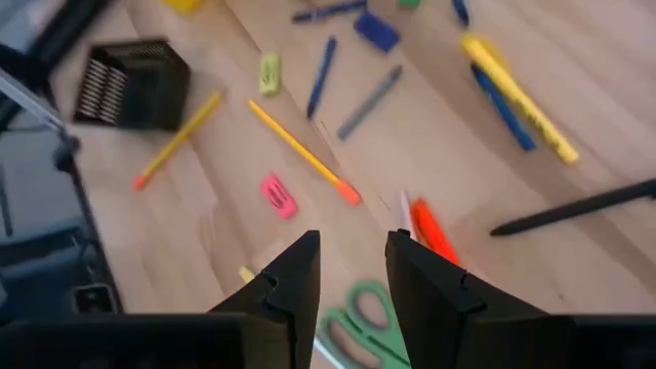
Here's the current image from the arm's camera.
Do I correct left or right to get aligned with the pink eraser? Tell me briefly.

From the hand's current position, the pink eraser is to the left.

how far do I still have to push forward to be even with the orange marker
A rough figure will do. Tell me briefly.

The gripper's remaining advance to be level with the orange marker is 15 cm.

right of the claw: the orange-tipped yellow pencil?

No

